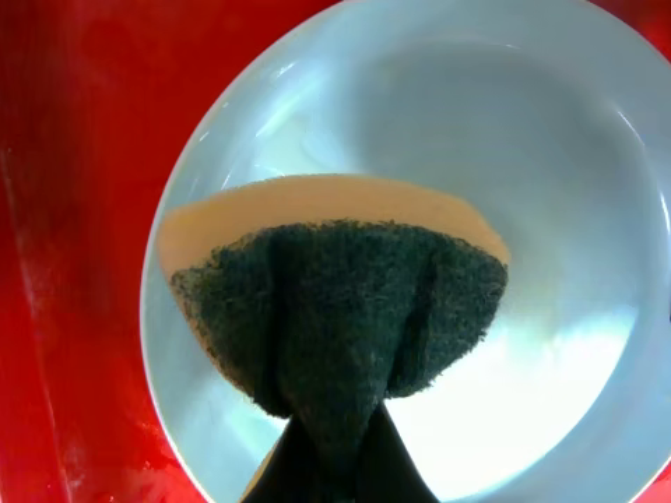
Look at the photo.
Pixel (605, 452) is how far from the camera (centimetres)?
Roughly 16.2 centimetres from the viewpoint.

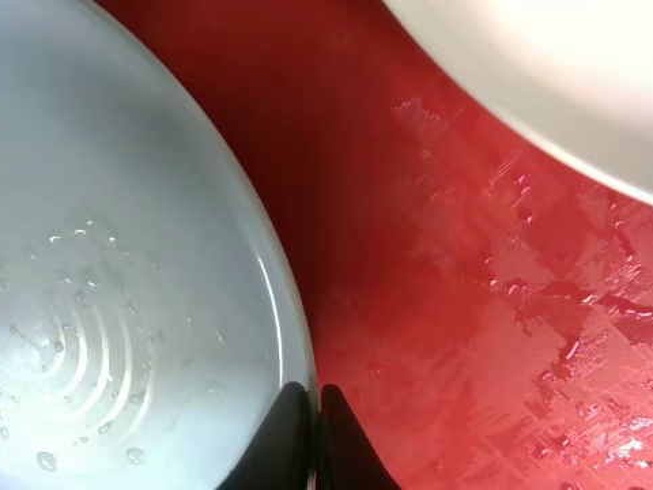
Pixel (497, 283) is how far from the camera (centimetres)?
Roughly 9.4 centimetres from the viewpoint.

